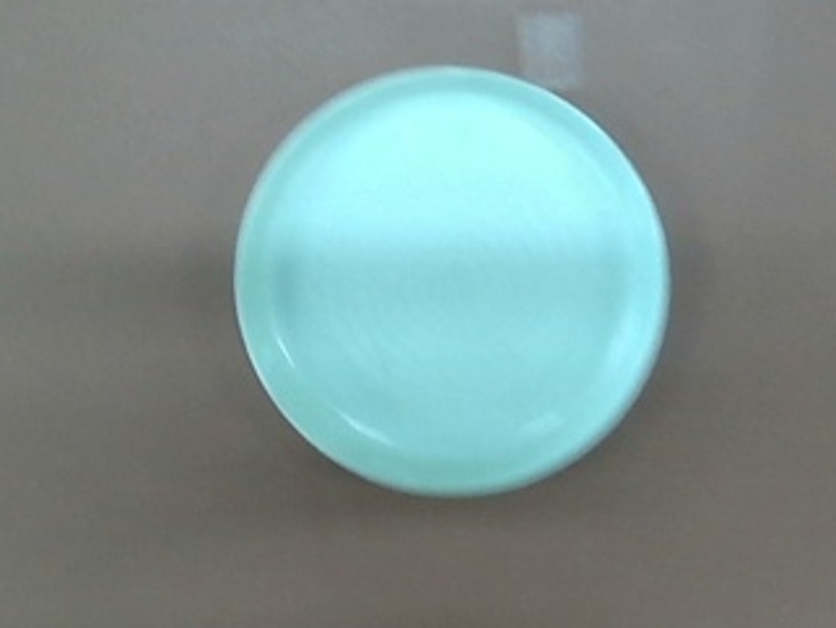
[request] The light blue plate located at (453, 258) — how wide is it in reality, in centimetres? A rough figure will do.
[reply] roughly 19 cm
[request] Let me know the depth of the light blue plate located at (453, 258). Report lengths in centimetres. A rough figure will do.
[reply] roughly 45 cm
